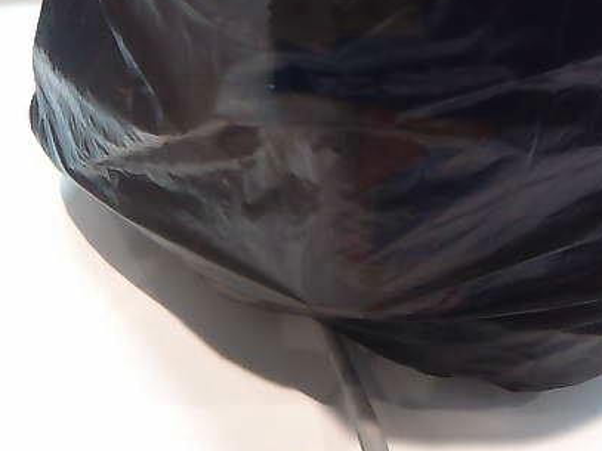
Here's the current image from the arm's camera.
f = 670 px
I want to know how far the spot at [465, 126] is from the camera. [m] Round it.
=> About 0.15 m.
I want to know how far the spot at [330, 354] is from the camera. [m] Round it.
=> About 0.27 m.
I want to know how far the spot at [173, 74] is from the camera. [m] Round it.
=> About 0.18 m.
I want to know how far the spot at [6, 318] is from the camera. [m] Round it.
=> About 0.31 m.
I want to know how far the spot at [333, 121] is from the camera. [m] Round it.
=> About 0.16 m.
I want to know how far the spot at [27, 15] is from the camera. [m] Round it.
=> About 0.64 m.
